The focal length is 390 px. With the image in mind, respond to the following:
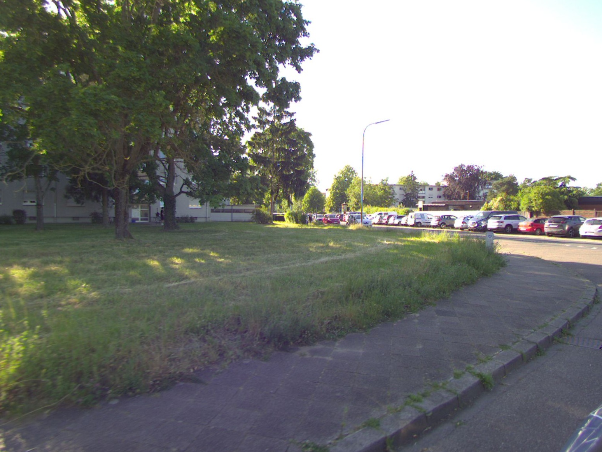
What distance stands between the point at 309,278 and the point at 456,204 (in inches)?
2219

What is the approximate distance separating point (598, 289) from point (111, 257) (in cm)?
1100

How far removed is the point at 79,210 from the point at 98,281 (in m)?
38.2

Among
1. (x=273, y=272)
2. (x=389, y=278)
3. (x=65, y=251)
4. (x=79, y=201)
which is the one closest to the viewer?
(x=389, y=278)

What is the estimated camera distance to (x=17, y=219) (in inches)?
1280

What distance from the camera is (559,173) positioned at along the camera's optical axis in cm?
4418

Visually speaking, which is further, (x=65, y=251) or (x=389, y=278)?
(x=65, y=251)

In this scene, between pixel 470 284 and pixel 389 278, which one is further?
pixel 470 284

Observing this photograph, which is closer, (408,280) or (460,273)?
(408,280)

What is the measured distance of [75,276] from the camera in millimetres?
6966

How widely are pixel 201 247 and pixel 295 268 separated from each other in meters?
5.64

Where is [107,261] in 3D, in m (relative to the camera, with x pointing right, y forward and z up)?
(-4.58, 9.02, -0.80)

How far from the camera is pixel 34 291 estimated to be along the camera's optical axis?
5967 mm

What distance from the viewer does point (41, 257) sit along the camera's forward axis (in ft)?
31.0

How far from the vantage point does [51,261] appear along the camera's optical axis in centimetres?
905

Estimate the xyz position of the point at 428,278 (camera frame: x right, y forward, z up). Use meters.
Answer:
(2.42, 7.42, -0.96)

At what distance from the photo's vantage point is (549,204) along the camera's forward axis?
37.1 metres

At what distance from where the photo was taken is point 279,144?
149 feet

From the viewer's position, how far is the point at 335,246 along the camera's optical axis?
42.8 ft

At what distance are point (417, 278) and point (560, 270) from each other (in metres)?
5.47

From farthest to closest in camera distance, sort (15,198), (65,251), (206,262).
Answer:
1. (15,198)
2. (65,251)
3. (206,262)

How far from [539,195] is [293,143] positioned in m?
25.8

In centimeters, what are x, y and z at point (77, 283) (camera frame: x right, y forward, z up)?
(-376, 644, -93)
